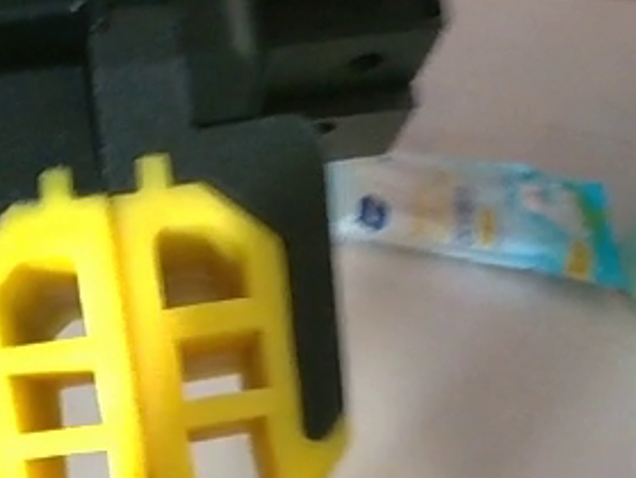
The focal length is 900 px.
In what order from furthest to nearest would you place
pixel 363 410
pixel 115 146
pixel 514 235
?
pixel 514 235
pixel 363 410
pixel 115 146

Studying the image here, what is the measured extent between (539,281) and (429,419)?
0.121 meters

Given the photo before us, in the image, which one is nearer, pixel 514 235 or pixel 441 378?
pixel 441 378

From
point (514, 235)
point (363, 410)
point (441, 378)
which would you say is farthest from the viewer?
point (514, 235)

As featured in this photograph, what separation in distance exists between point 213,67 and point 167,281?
0.027 meters

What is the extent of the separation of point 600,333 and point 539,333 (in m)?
0.034

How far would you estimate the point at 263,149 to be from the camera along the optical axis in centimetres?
10.9

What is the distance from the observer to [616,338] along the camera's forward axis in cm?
45.3

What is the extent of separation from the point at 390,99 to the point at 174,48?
0.171 ft

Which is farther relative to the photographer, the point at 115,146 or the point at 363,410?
the point at 363,410

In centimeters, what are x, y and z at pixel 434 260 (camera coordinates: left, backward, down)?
(-5.8, -46.4, 1.2)

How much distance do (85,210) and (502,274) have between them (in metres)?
0.384

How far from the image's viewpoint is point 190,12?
0.110 m

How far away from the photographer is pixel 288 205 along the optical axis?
0.110 m

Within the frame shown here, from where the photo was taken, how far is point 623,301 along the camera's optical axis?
0.475 meters

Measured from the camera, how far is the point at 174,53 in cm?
10.9

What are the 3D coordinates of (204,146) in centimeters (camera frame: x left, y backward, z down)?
(1.4, -10.8, -1.1)

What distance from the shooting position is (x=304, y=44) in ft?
0.428

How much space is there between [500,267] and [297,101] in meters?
0.340

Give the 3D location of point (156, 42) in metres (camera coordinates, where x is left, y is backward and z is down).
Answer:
(0.020, -0.108, -0.024)

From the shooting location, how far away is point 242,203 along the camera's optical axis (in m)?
0.109

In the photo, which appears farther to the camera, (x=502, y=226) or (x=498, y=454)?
(x=502, y=226)

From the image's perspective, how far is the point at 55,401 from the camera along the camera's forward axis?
0.116 m
